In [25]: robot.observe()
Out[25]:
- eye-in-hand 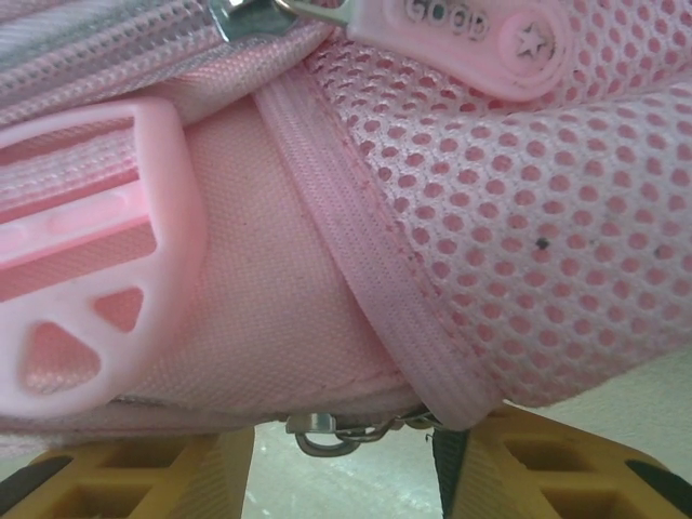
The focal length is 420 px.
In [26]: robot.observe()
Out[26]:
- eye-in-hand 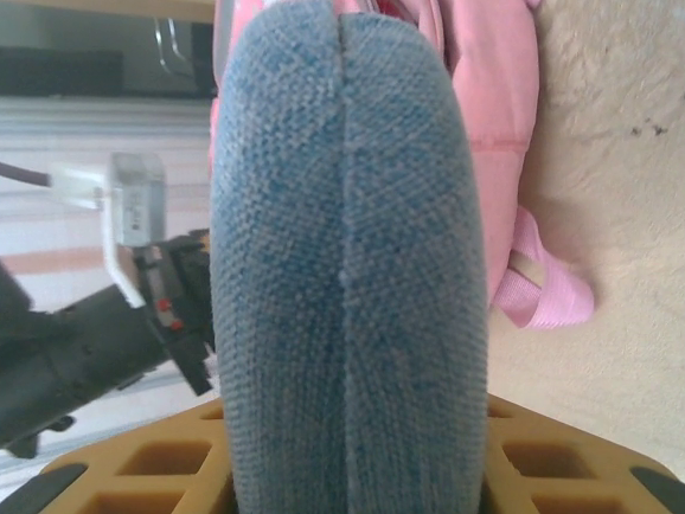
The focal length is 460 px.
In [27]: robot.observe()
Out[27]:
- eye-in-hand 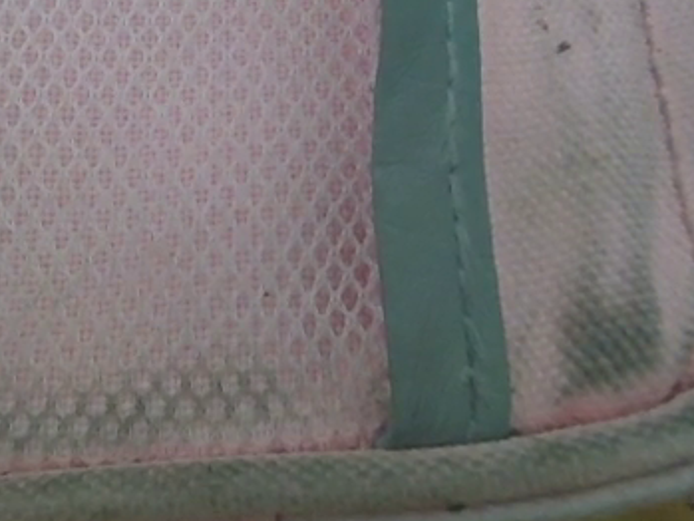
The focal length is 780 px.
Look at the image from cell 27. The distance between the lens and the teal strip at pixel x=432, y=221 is 2.8 inches.
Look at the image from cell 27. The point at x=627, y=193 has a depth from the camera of 3.2 inches.
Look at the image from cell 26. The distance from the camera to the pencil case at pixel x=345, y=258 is 2.1 inches.
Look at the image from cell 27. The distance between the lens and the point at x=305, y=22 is 3.2 inches.
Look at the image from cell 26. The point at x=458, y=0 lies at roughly 9.1 inches from the camera.
